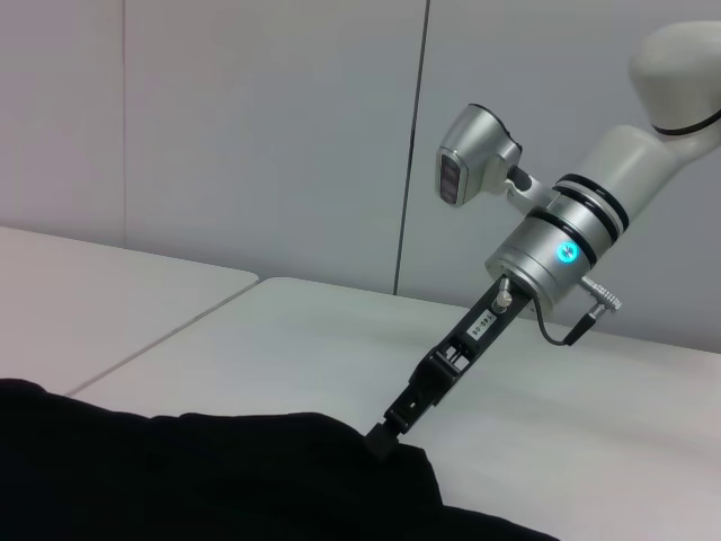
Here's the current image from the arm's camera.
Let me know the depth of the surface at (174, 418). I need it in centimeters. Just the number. 49.4
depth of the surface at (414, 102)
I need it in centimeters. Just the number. 82.0
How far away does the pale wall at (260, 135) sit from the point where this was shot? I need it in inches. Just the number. 34.3
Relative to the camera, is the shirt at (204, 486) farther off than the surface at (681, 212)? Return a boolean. False
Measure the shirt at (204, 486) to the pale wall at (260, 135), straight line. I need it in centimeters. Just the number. 54.9
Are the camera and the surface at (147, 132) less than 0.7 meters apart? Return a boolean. False
